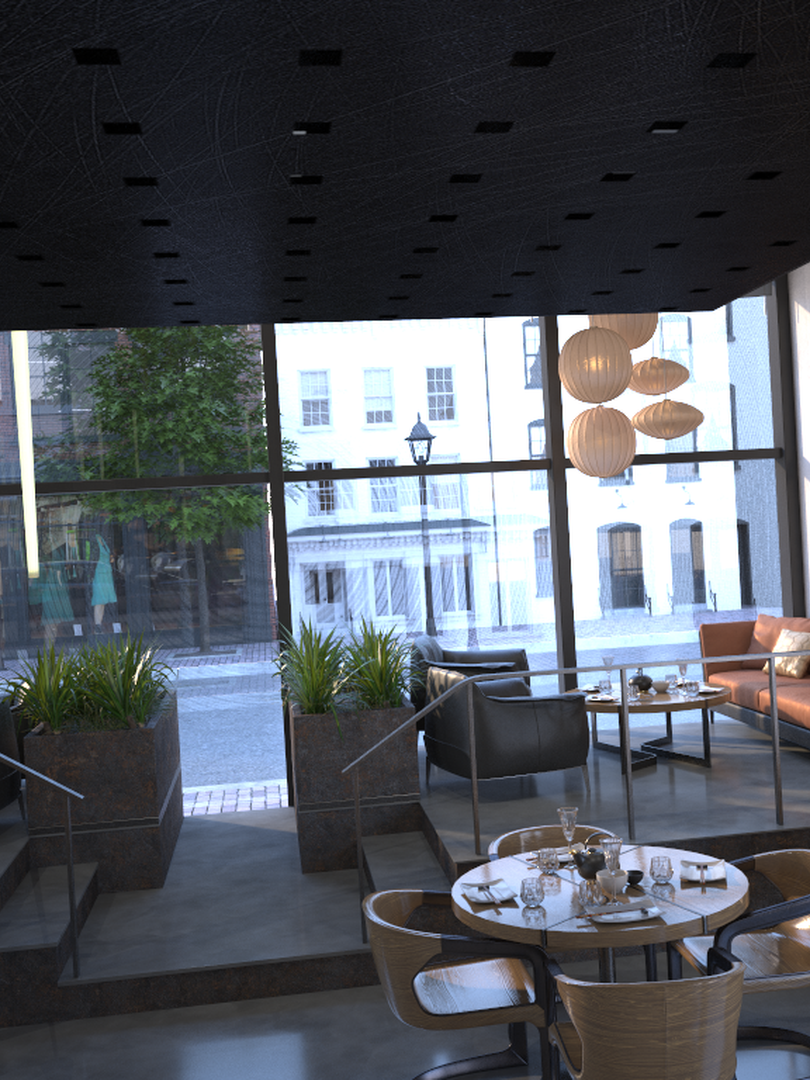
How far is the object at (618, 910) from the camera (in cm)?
423.1
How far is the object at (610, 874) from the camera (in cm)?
437.9
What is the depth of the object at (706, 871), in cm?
465.2
